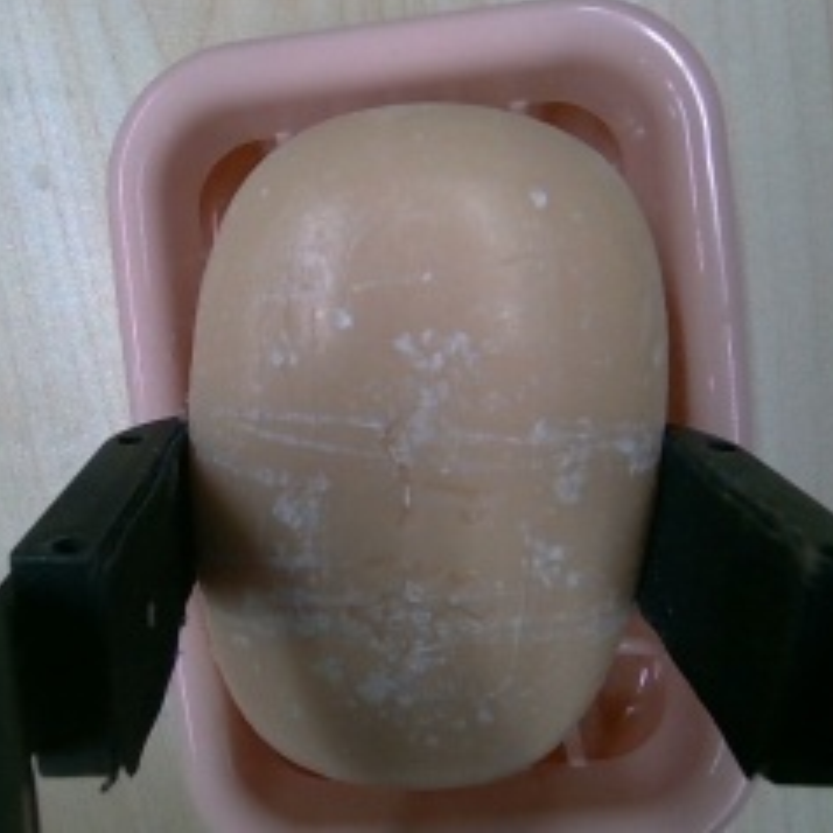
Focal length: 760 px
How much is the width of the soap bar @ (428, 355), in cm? Roughly 5.1cm.
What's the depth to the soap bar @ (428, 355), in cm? The depth is 7.6cm.
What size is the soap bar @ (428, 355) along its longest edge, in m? It's 0.075m long.
